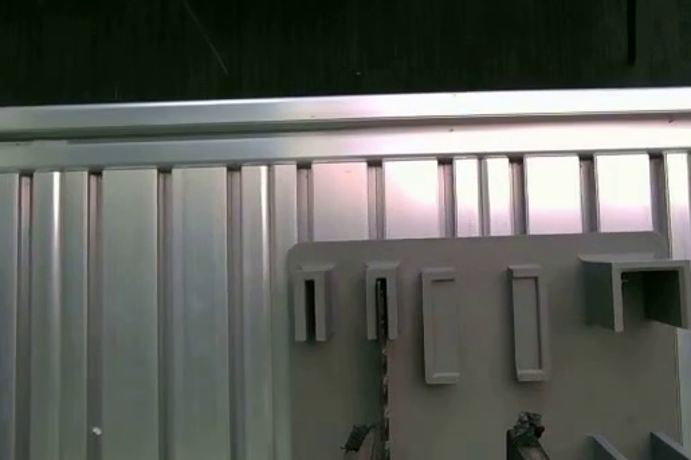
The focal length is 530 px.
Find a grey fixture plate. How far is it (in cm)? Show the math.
Position in the image: (600, 381)
Endpoints: (293, 389), (676, 376)
Apparent size = sqrt((676 - 293)**2 + (389 - 376)**2) = 383 px
Physical size ~ 20.7 cm
Distance = focal length * physical size / apparent size = 530 * 20.7 / 383 = 28.6 cm
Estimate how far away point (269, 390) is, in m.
0.291
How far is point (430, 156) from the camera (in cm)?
29.9
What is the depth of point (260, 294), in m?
0.294
